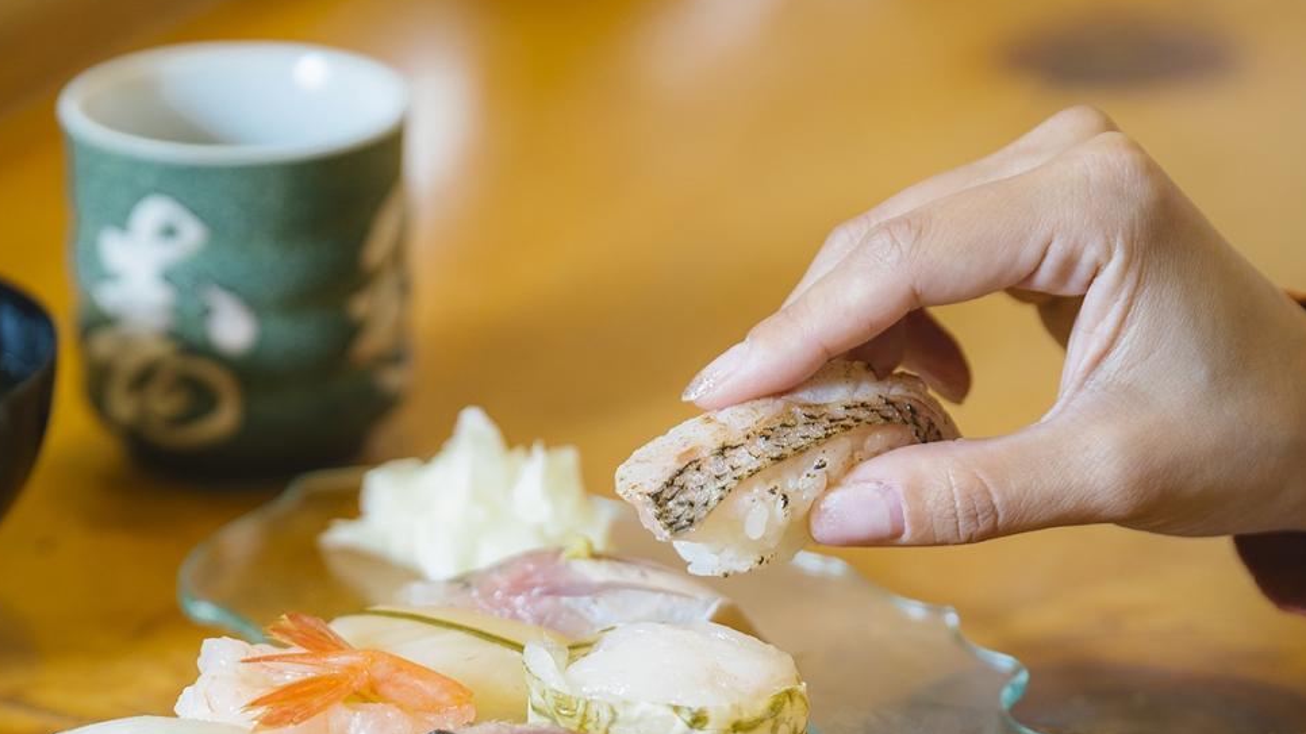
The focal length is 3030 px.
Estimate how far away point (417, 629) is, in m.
0.542
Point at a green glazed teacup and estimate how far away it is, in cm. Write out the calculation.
Pixel: (238, 250)
Edge pixels: (230, 42), (256, 472)
Size in the image = sqrt((256 - 230)^2 + (472 - 42)^2) = 431 px
True size: about 9.1 cm
Depth = focal length * true size / size in the image = 3030 * 9.1 / 431 = 64.0 cm
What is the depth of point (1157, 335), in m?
0.516
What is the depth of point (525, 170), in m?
0.853
